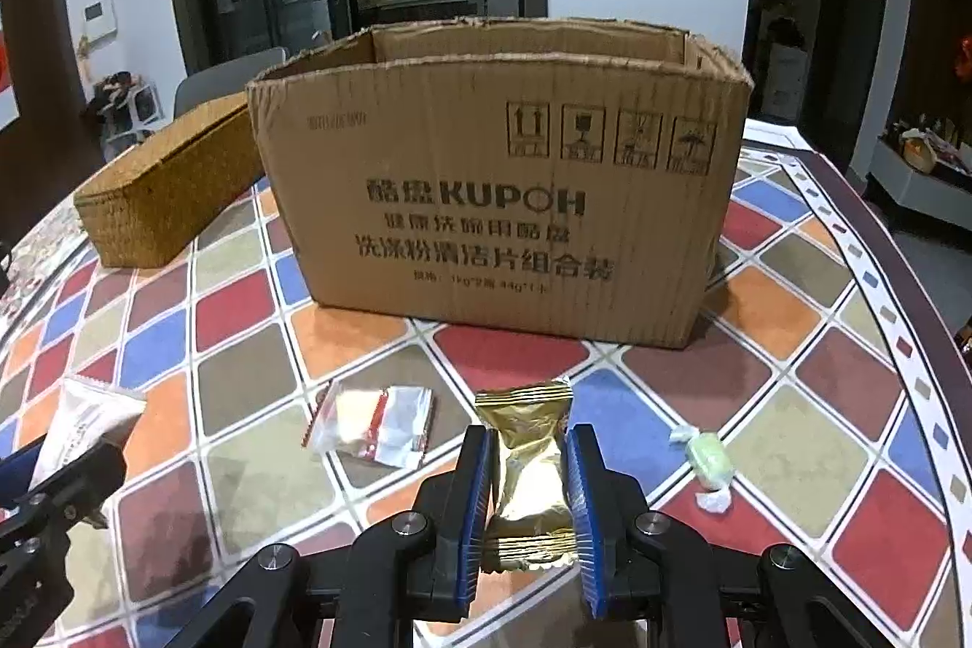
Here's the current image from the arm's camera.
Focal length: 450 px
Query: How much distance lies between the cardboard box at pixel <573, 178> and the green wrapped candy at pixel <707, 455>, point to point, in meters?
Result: About 0.133 m.
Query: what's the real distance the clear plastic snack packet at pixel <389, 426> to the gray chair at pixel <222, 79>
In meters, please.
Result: About 0.990 m.
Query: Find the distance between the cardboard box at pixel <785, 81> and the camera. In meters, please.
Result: About 2.591 m.
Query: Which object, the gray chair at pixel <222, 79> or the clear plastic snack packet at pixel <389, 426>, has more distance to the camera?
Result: The gray chair.
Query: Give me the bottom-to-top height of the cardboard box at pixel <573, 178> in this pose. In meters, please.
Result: About 0.150 m.
